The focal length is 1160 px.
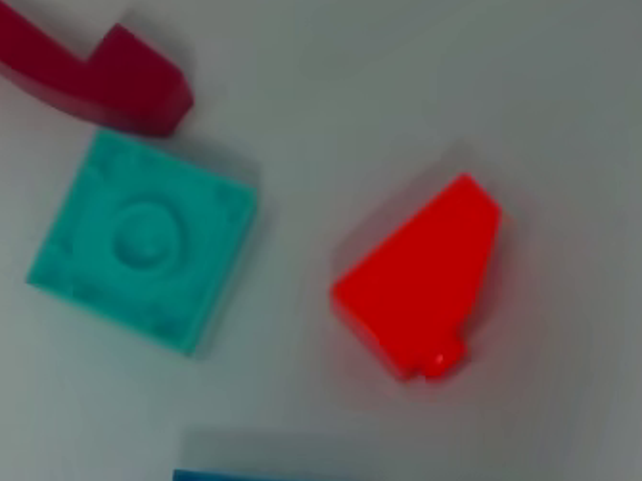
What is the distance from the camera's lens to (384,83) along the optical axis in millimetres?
224

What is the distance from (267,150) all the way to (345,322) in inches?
1.47

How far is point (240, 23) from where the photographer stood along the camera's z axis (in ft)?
0.75

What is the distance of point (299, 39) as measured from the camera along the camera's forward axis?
22.7 centimetres

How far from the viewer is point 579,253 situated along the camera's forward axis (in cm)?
21.4

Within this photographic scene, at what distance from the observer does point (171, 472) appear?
0.20m

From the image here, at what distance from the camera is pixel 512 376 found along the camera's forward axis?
0.21 m

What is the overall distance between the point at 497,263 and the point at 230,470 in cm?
6.1

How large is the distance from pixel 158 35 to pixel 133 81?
0.061 ft

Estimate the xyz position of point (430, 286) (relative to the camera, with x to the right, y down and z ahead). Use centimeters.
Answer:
(1.9, 0.8, 19.8)

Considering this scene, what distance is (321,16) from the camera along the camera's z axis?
22.8 cm

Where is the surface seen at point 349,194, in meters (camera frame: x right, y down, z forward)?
(0.005, -0.009, 0.218)

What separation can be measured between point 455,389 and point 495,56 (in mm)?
64

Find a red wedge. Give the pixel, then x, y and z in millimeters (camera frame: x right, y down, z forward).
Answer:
(422, 280), at (17, 7, 198)

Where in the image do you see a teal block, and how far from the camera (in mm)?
(144, 238), 207 mm

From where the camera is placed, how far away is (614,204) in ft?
0.71
